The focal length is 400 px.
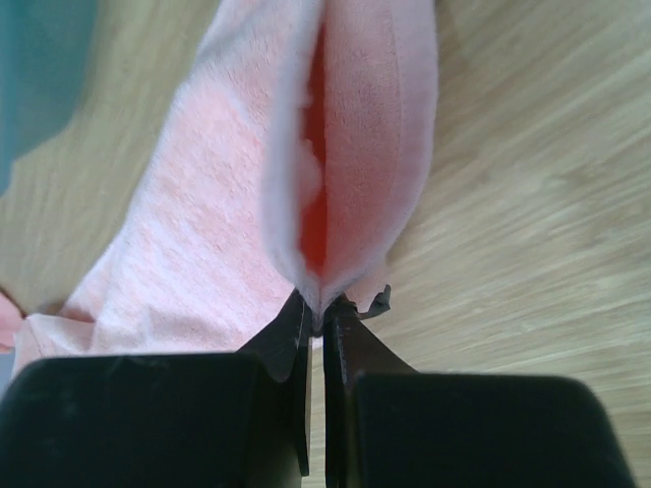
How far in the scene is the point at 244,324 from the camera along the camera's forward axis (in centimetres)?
32.0

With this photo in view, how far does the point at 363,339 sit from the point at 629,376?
19.1cm

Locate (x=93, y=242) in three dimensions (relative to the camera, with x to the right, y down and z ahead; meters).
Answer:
(-0.233, -0.001, 0.394)

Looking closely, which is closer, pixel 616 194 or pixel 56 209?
pixel 616 194

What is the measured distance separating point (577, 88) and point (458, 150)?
0.051 m

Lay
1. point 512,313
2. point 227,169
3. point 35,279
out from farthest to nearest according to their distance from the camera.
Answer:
point 35,279
point 227,169
point 512,313

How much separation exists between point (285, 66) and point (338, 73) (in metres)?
0.034

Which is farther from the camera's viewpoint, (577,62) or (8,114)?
(8,114)

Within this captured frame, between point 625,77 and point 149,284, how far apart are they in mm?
355

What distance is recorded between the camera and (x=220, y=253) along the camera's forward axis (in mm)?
288

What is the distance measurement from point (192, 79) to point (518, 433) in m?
0.234

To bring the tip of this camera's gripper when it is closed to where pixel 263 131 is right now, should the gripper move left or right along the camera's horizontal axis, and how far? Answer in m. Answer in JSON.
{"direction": "left", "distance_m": 0.031}

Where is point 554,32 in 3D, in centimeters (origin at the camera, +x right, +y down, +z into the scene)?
(8.3, -7.7, 14.3)

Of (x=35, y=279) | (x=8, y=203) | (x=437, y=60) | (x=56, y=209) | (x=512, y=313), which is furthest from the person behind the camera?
(x=35, y=279)

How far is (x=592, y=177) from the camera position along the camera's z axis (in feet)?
0.535

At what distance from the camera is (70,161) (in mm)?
333

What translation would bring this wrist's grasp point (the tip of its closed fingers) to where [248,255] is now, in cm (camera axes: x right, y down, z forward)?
(-5.2, -1.0, 12.8)

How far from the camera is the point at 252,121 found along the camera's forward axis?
0.216 m

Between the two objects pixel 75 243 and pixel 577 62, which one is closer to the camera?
pixel 577 62

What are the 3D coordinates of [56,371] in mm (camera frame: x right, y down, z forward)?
(-23, 11, 34)

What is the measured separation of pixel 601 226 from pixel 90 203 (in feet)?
1.252

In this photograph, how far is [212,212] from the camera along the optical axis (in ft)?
0.879

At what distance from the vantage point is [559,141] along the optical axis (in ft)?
0.529

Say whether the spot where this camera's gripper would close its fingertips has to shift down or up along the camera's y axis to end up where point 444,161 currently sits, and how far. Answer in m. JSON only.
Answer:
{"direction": "up", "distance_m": 0.057}

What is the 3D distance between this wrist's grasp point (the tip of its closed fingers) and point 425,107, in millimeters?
90

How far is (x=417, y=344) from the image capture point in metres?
0.263

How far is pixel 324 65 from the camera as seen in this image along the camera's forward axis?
0.550 feet
